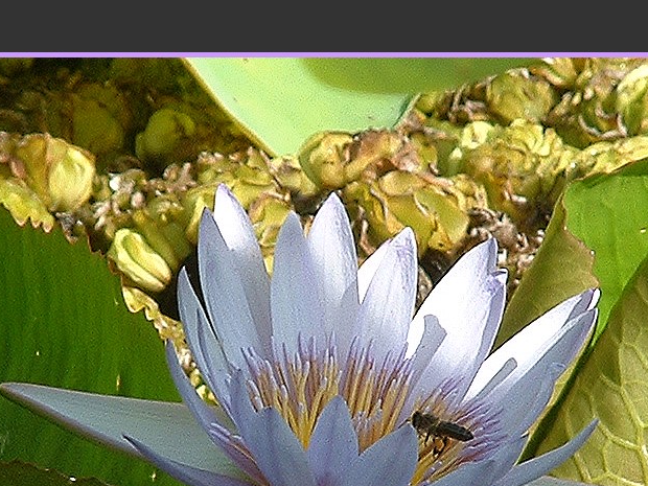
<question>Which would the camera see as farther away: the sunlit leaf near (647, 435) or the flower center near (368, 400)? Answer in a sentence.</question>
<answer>The sunlit leaf is farther.</answer>
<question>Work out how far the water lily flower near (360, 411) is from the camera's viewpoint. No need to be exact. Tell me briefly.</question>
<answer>Looks like 34 cm.</answer>
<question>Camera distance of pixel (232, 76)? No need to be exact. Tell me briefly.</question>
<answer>Close to 56 cm.</answer>
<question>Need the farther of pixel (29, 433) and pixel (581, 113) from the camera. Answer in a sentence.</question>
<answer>Pixel (581, 113) is deeper.</answer>
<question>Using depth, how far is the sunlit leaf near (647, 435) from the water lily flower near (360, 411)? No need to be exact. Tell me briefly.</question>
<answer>Somewhere around 10 cm.</answer>
